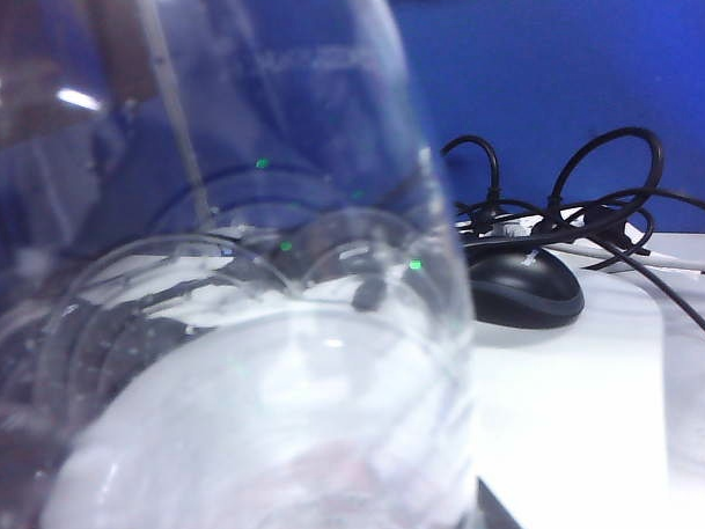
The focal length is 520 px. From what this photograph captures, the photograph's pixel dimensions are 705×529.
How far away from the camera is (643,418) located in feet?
0.75

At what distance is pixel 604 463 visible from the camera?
8.37 inches

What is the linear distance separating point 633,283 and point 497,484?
0.17 m

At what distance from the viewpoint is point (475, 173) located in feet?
1.65

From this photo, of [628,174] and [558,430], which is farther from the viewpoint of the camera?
[628,174]

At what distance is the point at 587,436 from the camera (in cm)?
22.6

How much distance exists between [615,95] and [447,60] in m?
0.15

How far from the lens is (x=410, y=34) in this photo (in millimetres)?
484

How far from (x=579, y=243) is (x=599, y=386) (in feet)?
0.51

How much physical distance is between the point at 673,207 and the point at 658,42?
133 mm

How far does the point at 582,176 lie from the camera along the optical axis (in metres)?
0.44

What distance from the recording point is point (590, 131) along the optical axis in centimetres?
43.3

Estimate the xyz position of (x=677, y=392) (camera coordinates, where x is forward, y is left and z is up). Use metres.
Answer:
(0.300, -0.185, -0.073)

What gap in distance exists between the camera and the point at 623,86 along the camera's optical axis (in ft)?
1.34

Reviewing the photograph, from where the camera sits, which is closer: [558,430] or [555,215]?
[558,430]

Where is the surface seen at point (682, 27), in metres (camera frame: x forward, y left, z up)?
(0.372, -0.236, 0.170)

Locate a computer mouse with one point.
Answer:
[521,289]

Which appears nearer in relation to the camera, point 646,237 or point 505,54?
point 646,237
